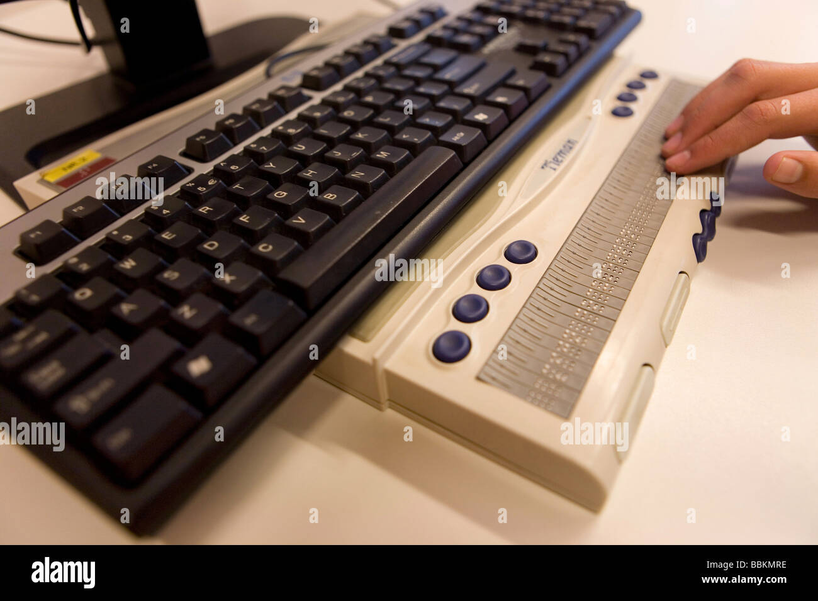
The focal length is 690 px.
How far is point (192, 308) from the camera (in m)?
0.221
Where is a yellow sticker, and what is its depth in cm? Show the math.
Pixel: (70, 166)
Opposite edges: (43, 178), (97, 152)
Apparent size = sqrt((97 - 43)**2 + (178 - 152)**2) = 60 px
True size ~ 2.8 cm
Depth = focal length * true size / apparent size = 690 * 2.8 / 60 = 32.2 cm
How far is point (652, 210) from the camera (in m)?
0.299
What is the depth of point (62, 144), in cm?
35.3
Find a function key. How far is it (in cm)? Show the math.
Pixel: (46, 241)
Opposite edges: (19, 247), (73, 236)
Apparent size = sqrt((73 - 19)**2 + (247 - 236)**2) = 55 px
True size ~ 2.0 cm
Depth = focal length * true size / apparent size = 690 * 2.0 / 55 = 25.1 cm
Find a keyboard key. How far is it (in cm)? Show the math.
Pixel: (367, 228)
Opposite edges: (291, 293), (453, 153)
Apparent size = sqrt((453 - 291)**2 + (293 - 153)**2) = 214 px
True size ~ 7.8 cm
Depth = focal length * true size / apparent size = 690 * 7.8 / 214 = 25.1 cm
